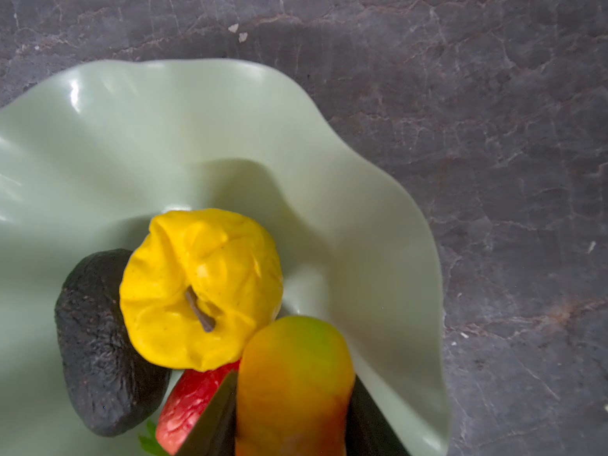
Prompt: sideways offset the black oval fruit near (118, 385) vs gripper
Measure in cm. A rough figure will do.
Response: left 9 cm

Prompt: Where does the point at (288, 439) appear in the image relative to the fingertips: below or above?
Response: below

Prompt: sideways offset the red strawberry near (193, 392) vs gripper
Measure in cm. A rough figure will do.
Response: left 5 cm

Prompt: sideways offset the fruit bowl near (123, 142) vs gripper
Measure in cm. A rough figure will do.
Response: left 8 cm

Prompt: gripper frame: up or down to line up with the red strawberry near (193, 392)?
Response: down

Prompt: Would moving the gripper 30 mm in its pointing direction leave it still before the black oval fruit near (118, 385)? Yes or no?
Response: no

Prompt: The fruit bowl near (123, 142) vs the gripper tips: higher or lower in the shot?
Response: higher

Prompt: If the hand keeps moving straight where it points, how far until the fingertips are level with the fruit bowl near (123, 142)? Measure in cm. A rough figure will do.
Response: 6 cm

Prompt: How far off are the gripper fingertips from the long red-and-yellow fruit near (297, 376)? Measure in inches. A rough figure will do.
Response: 1 in

